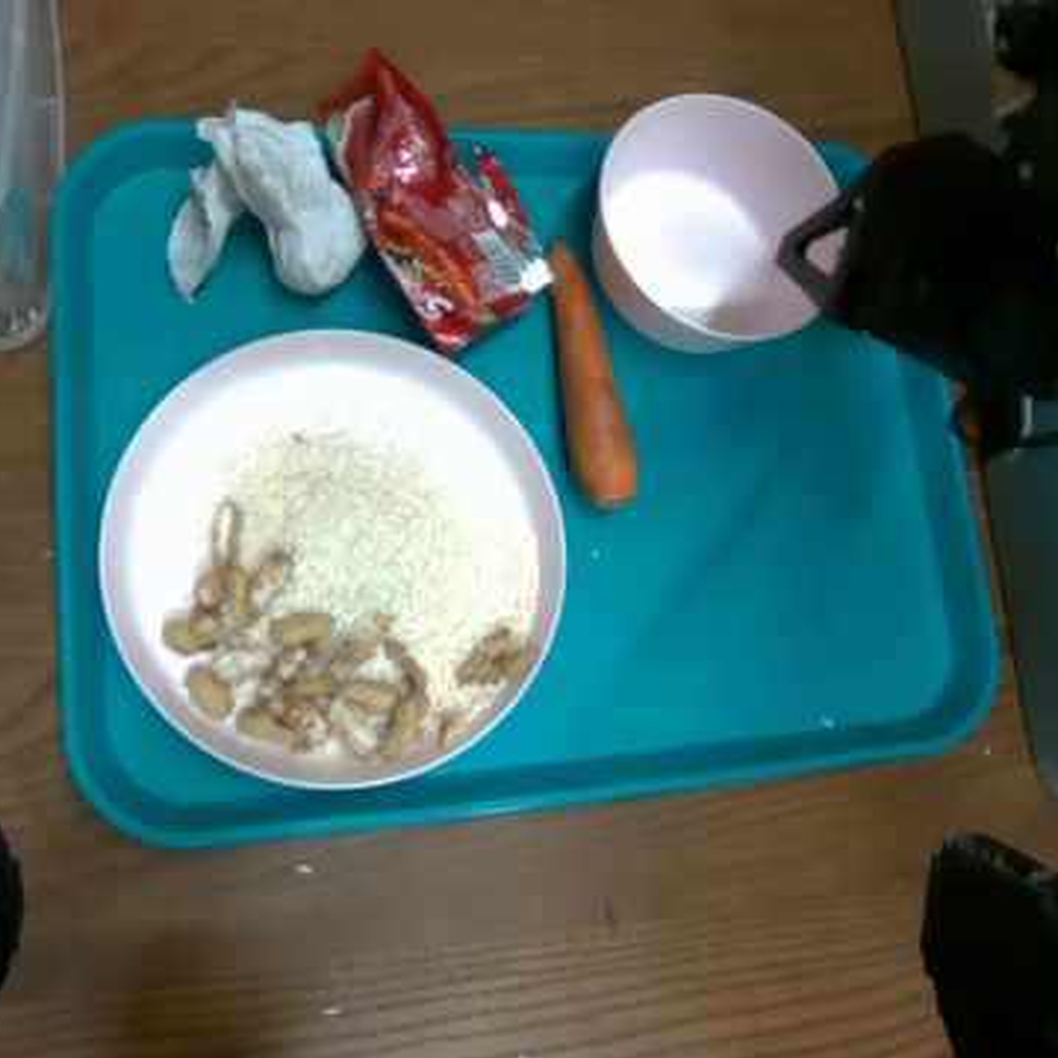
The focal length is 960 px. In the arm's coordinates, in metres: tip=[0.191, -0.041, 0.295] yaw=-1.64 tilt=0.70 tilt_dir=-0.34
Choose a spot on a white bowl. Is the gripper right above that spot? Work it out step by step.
White bowl: pixel (717, 178)
Going straight down, the gripper lands at: (305, 769)
Offset right in the picture ≈ 0.181 m
Offset up in the picture ≈ 0.276 m
Picture right, in the arm's axes = (cos(yaw), sin(yaw)) = (cos(-1.64), sin(-1.64)) = (-0.069, -0.998)
Picture up, in the arm's axes = (-sin(yaw), cos(yaw)) = (0.998, -0.069)
Move = offset right × picture right + offset up × picture up = 0.181 × (-0.069, -0.998) + 0.276 × (0.998, -0.069) = (0.263, -0.200) m
Goal = tip + move = (0.191, -0.041) + (0.263, -0.200) = (0.454, -0.241) m
Distance to move = √(0.263² + (-0.200)²) = 0.330 m
Lined up (within 0.02 m)? 0.330 ≥ 0.02, so no
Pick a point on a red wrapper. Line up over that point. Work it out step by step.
Red wrapper: pixel (443, 210)
Going straight down, the gripper lands at: (305, 769)
Offset right in the picture ≈ 0.048 m
Offset up in the picture ≈ 0.242 m
Picture right, in the arm's axes = (cos(yaw), sin(yaw)) = (cos(-1.64), sin(-1.64)) = (-0.069, -0.998)
Picture up, in the arm's axes = (-sin(yaw), cos(yaw)) = (0.998, -0.069)
Move = offset right × picture right + offset up × picture up = 0.048 × (-0.069, -0.998) + 0.242 × (0.998, -0.069) = (0.238, -0.065) m
Goal = tip + move = (0.191, -0.041) + (0.238, -0.065) = (0.429, -0.106) m
Distance to move = √(0.238² + (-0.065)²) = 0.247 m
Already lined up (within 0.02 m)? 0.247 ≥ 0.02, so no
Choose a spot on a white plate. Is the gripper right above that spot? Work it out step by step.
White plate: pixel (325, 378)
Going straight down, the gripper lands at: (305, 769)
Offset right in the picture ≈ 0.001 m
Offset up in the picture ≈ 0.160 m
Picture right, in the arm's axes = (cos(yaw), sin(yaw)) = (cos(-1.64), sin(-1.64)) = (-0.069, -0.998)
Picture up, in the arm's axes = (-sin(yaw), cos(yaw)) = (0.998, -0.069)
Move = offset right × picture right + offset up × picture up = 0.001 × (-0.069, -0.998) + 0.160 × (0.998, -0.069) = (0.160, -0.012) m
Goal = tip + move = (0.191, -0.041) + (0.160, -0.012) = (0.351, -0.053) m
Distance to move = √(0.160² + (-0.012)²) = 0.160 m
Lined up (within 0.02 m)? 0.160 ≥ 0.02, so no
